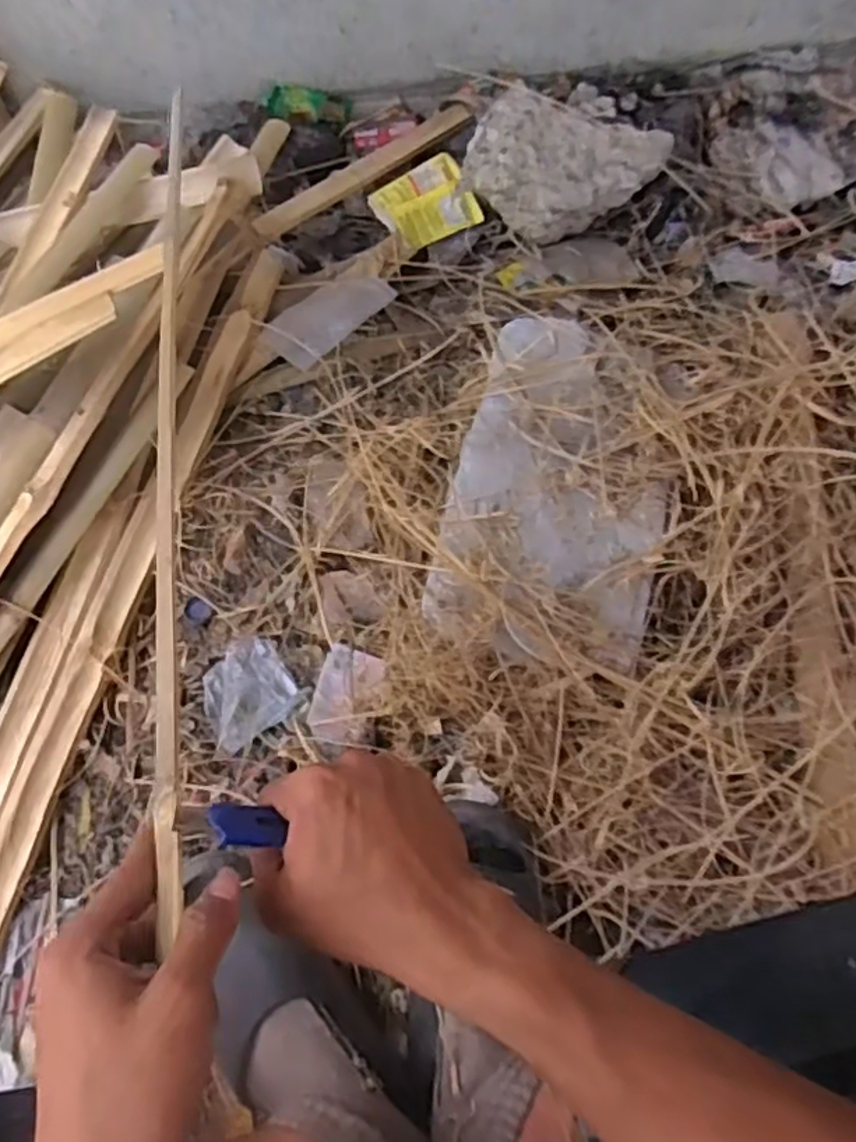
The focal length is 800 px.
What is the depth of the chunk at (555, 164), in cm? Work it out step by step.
Opposite edges: (478, 120), (655, 178)
Actual size ≈ 23.2 cm
Size in pixels = sqrt((655 - 478)^2 + (178 - 120)^2) = 186 px
Distance = focal length * actual size / size in pixels = 800 * 23.2 / 186 = 99.8 cm
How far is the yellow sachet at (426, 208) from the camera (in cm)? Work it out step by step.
Opposite edges: (376, 217), (460, 169)
Actual size ≈ 12.5 cm
Size in pixels = sqrt((460 - 376)^2 + (217 - 169)^2) = 97 px
Distance = focal length * actual size / size in pixels = 800 * 12.5 / 97 = 103.1 cm
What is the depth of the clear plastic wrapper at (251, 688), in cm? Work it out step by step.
Opposite edges: (207, 718), (285, 664)
Actual size ≈ 9.2 cm
Size in pixels = sqrt((285 - 207)^2 + (718 - 664)^2) = 95 px
Distance = focal length * actual size / size in pixels = 800 * 9.2 / 95 = 77.5 cm
